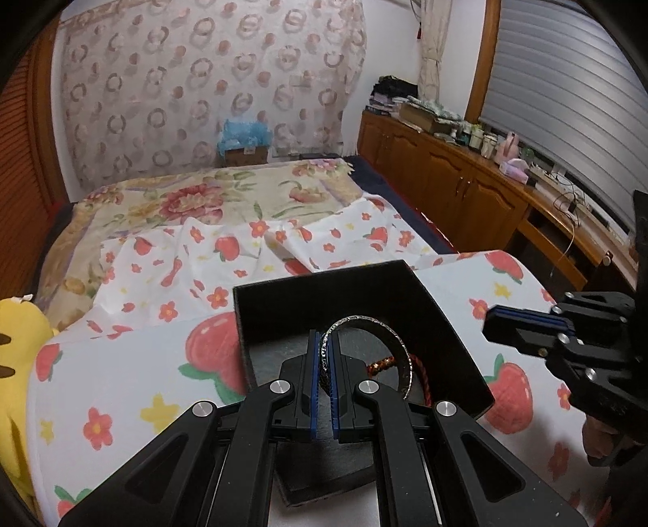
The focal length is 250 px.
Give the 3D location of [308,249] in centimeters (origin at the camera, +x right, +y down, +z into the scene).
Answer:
(-4.0, -7.0, 64.1)

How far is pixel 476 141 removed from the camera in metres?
1.270

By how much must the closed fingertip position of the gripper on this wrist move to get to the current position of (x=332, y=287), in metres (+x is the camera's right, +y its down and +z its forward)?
(0.006, -0.027, 0.045)

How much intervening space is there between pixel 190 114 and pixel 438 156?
5.534ft

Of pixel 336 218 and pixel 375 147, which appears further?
pixel 375 147

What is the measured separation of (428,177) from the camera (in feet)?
4.638

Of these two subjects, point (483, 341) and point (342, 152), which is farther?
point (342, 152)

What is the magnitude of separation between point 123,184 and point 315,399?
126.1 centimetres

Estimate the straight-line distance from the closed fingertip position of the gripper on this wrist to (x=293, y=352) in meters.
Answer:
0.061

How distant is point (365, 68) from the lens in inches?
58.46

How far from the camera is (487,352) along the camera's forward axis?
200mm

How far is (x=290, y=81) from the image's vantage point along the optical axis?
140.5 cm

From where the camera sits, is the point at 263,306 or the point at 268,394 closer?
the point at 268,394

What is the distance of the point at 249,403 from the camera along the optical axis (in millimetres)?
70

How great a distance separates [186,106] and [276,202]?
3.996 ft

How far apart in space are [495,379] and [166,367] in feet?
0.936

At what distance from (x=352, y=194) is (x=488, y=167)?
2.628 ft

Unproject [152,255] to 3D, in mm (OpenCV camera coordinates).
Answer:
(-489, -59, 586)

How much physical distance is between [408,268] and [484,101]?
6.462 feet

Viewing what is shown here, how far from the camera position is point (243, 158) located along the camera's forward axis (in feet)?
4.849

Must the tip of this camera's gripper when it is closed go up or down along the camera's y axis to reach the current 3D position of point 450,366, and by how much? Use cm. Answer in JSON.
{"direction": "down", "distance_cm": 2.7}

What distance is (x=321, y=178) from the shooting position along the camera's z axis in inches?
42.91

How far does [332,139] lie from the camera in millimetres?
1837

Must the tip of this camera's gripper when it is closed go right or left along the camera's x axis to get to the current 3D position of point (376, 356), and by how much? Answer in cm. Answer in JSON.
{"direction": "right", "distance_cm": 4.2}

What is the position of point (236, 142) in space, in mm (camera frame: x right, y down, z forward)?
(-614, -939, 1497)

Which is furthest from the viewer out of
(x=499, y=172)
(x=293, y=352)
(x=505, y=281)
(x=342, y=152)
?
(x=342, y=152)

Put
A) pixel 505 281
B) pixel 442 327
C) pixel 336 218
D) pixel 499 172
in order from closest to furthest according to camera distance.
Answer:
1. pixel 442 327
2. pixel 505 281
3. pixel 336 218
4. pixel 499 172
